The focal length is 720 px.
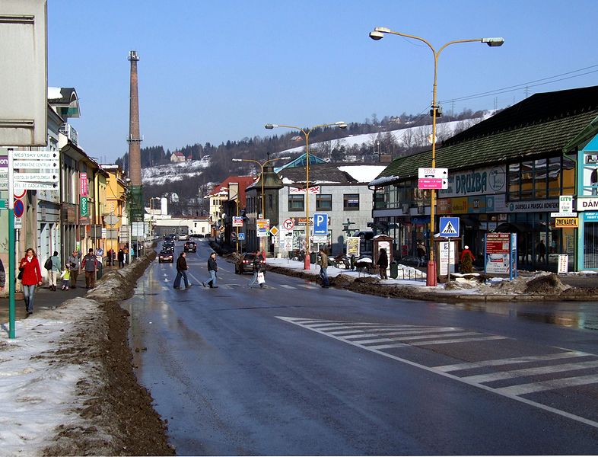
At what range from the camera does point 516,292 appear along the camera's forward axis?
2662 cm

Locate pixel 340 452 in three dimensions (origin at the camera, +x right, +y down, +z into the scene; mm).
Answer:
(411, 2213, 7117)

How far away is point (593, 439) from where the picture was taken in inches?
290

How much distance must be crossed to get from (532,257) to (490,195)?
704 cm

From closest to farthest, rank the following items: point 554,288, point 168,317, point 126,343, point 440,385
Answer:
point 440,385, point 126,343, point 168,317, point 554,288

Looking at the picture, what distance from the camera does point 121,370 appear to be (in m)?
11.4

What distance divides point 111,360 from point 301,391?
3721mm

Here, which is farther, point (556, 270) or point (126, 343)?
point (556, 270)

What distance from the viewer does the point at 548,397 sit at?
932 centimetres

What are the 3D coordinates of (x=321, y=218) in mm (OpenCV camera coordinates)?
(1448, -614, 46344)

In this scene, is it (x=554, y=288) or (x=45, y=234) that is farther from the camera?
(x=45, y=234)

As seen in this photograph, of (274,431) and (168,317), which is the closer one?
(274,431)

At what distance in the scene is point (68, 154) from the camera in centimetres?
4456

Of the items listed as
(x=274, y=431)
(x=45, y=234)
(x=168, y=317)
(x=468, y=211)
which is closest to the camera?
(x=274, y=431)

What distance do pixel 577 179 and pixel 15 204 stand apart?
2869 centimetres

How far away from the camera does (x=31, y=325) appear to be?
16.5 meters

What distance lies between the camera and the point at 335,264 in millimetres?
52812

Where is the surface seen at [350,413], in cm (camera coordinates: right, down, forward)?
(62, 224, 872)

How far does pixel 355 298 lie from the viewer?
27.6 metres

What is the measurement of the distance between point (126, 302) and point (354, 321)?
38.0 feet

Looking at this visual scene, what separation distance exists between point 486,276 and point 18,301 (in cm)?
1961

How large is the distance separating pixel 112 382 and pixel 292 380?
267 cm

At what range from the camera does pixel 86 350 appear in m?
12.4
